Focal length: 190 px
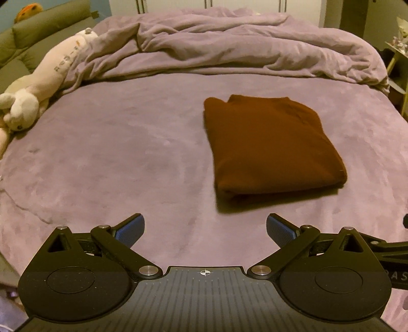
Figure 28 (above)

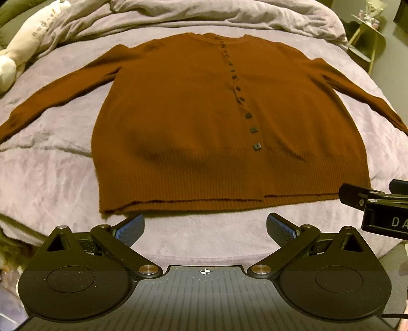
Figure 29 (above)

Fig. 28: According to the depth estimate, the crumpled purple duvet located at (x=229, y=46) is 53 cm from the camera.
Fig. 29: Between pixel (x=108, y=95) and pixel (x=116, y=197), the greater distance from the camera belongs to pixel (x=108, y=95).
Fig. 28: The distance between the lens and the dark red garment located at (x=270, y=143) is 28 cm.
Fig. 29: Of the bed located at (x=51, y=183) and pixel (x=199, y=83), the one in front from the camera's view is the bed located at (x=51, y=183).
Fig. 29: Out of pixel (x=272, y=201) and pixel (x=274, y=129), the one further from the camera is pixel (x=274, y=129).
